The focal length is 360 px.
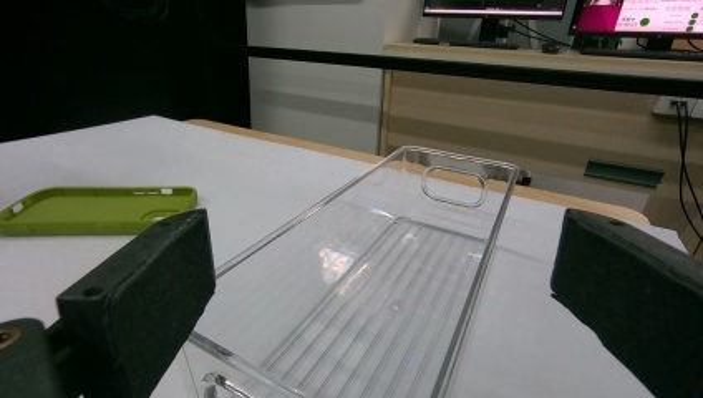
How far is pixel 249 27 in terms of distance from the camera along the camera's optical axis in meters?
1.72

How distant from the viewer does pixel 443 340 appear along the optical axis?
0.21 metres

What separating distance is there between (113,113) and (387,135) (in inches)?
42.99

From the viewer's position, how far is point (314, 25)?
5.075 ft

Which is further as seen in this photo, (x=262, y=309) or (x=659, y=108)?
(x=659, y=108)

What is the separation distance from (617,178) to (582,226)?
1457mm

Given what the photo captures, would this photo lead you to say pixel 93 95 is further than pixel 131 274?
Yes

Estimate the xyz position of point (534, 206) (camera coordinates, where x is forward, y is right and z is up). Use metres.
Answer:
(0.394, 0.202, -0.009)

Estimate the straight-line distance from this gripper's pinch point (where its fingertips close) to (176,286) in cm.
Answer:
6.0

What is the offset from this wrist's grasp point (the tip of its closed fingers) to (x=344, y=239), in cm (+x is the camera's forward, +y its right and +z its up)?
(14.2, -1.3, -2.2)

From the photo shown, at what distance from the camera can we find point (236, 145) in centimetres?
55.2

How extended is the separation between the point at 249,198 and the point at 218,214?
45mm

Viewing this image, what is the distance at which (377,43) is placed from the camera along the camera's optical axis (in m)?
1.45

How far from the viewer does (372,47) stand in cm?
145.7

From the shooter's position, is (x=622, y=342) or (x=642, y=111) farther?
(x=642, y=111)

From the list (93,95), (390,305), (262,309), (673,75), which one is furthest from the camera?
(93,95)

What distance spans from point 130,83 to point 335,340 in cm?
153.1

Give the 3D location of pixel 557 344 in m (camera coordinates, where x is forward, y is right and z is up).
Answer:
(0.212, 0.123, -0.087)

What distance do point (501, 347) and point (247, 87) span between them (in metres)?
1.54

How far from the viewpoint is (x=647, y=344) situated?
66 millimetres

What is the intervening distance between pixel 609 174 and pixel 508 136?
1.184 feet

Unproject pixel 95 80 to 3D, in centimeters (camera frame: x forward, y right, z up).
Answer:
(127.2, -90.9, 42.1)

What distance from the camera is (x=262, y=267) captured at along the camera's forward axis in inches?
6.99

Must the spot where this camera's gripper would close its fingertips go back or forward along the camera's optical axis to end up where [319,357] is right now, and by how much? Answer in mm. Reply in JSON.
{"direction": "forward", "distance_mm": 85}

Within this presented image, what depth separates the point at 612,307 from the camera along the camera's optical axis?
73mm

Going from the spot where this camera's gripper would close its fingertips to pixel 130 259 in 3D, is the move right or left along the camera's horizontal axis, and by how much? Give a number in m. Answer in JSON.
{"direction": "left", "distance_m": 0.050}

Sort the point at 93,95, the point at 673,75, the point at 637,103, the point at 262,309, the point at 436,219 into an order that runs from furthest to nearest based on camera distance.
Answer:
the point at 93,95
the point at 637,103
the point at 673,75
the point at 436,219
the point at 262,309
